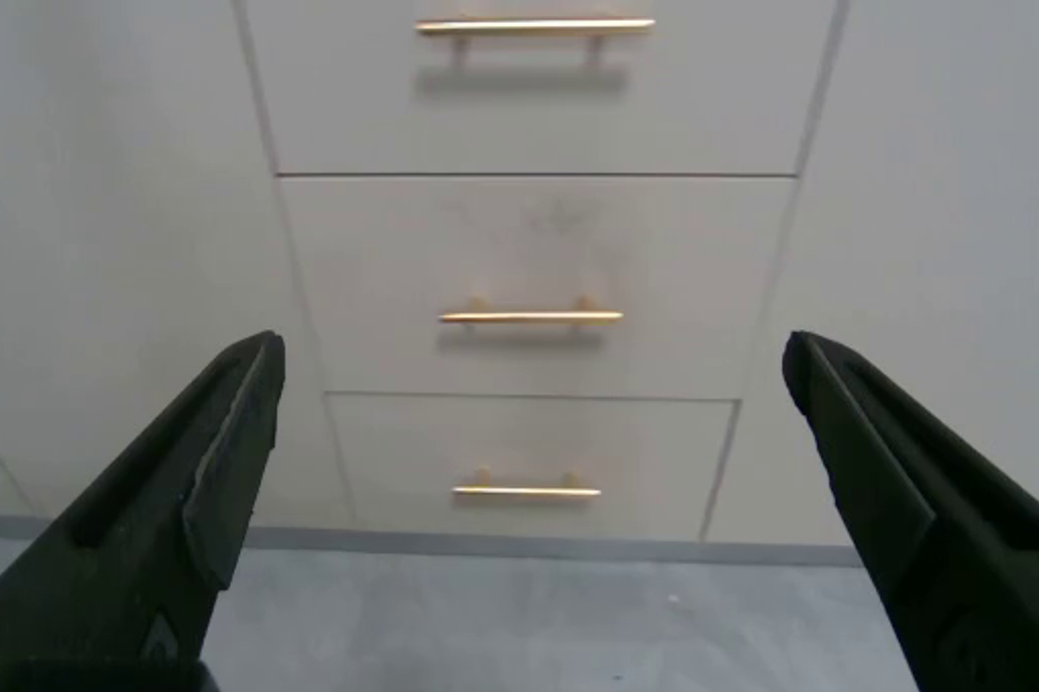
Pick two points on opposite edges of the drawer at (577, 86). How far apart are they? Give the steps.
Real size ~ 38.8 cm
Opposite edges: (265, 86), (813, 86)
Apparent size = 813 - 265 = 548 px
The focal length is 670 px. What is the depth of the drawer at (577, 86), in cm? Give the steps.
Depth = focal length * real size / apparent size = 670 * 38.8 / 548 = 47.4 cm
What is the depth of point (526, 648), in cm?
71.8
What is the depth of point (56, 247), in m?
0.59
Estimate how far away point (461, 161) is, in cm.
51.0
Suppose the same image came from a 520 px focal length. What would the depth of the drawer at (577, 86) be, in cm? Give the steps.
Depth = focal length * real size / apparent size = 520 * 38.8 / 548 = 36.8 cm
